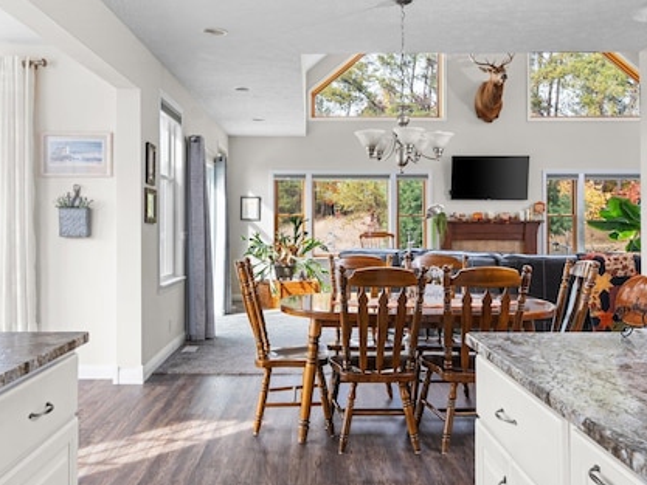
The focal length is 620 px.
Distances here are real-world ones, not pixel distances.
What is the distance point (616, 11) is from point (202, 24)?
103 inches

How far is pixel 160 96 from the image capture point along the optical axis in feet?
16.5

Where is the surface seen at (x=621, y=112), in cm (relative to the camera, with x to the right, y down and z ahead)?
(477, -209, 987)

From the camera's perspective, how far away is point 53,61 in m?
4.59

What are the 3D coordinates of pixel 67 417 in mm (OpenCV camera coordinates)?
(-711, 486, 1717)

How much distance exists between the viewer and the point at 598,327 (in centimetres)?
518

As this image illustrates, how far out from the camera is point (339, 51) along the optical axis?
15.2 feet

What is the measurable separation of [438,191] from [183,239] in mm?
4912

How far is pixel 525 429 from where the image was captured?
140 cm

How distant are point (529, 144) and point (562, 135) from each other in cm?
54

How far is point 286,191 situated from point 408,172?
1.98 m

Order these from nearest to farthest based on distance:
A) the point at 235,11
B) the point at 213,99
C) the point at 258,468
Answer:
the point at 258,468 < the point at 235,11 < the point at 213,99

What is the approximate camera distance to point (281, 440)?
3.35m

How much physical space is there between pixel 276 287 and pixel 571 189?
5318 mm

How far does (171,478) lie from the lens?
9.35 ft

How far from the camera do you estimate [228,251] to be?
9.51m

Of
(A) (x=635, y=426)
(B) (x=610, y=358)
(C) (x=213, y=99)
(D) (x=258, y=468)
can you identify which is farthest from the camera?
(C) (x=213, y=99)

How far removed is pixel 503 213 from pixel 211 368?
6.21 meters

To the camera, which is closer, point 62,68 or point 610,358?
point 610,358

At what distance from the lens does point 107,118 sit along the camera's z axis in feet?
15.1

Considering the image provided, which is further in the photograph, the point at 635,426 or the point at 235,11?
the point at 235,11

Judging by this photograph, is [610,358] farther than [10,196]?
No

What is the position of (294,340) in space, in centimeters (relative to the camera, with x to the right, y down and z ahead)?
(-30, 98, 622)
